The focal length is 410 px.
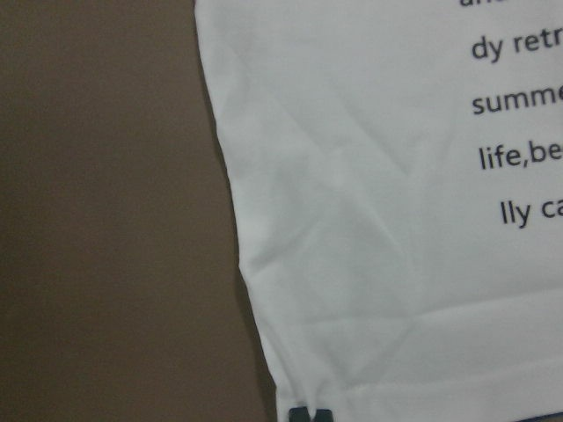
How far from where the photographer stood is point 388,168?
16.5 centimetres

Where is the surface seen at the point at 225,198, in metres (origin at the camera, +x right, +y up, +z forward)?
(-0.023, 0.006, 0.167)

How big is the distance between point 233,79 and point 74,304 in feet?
0.369

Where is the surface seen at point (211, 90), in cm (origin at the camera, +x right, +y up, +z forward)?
(-2.9, 5.1, 16.9)

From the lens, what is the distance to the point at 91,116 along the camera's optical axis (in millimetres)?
170

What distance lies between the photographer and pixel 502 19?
167 millimetres

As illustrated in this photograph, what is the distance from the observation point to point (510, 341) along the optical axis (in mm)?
160

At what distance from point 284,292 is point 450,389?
7.5 centimetres

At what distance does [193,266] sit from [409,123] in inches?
4.13

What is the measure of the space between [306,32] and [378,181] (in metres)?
0.068

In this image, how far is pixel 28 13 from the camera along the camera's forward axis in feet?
0.569

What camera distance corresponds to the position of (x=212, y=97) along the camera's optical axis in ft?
0.553

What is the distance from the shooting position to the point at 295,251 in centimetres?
16.4

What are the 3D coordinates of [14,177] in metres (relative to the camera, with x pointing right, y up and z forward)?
(-0.111, 0.015, 0.170)

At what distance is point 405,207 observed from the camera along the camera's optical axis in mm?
164

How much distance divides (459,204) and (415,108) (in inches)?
1.67

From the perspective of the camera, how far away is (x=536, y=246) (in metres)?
0.162

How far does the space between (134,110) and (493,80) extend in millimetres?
147
